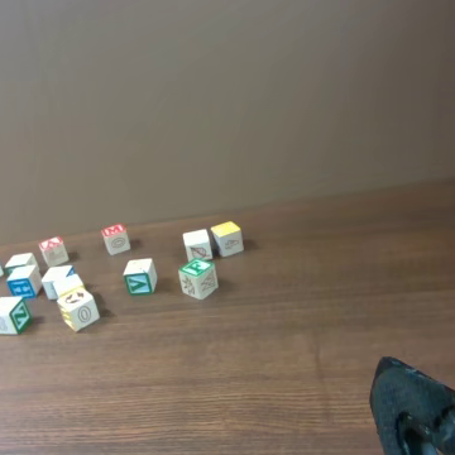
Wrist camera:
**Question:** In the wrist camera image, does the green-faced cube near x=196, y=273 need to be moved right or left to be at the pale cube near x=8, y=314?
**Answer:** left

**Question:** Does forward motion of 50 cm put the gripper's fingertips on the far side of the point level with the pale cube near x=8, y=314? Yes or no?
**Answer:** yes

